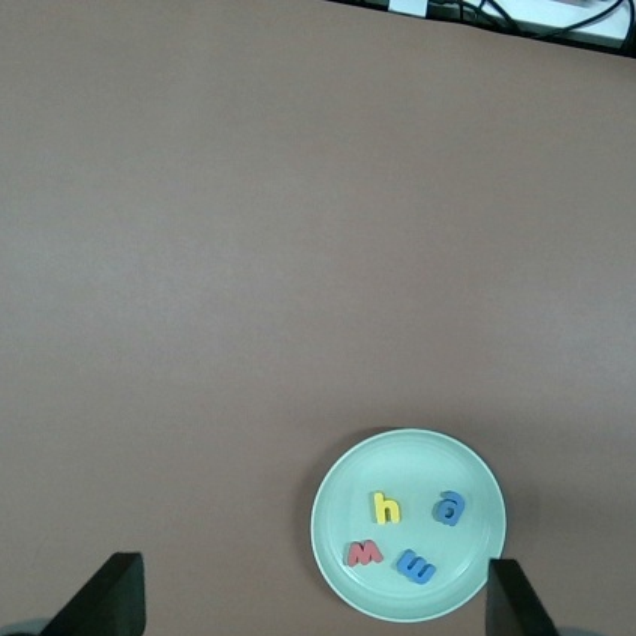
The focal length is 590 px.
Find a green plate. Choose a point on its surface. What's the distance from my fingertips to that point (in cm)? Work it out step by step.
Where the fingertips would meet: pixel (316, 587), depth ≈ 16.4 cm
Green plate: pixel (444, 492), depth ≈ 61.2 cm
Forward = object depth - fingertip depth = 61.2 - 16.4 = 44.8 cm
Right of the fingertips ≈ 10.6 cm
Down from the fingertips ≈ 6.9 cm
Straight-line distance = √(forward² + right² + down²) = √(44.8² + 10.6² + 6.9²) = 46.6 cm
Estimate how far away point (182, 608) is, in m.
0.600
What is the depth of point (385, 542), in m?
0.609
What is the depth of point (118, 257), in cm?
58.2
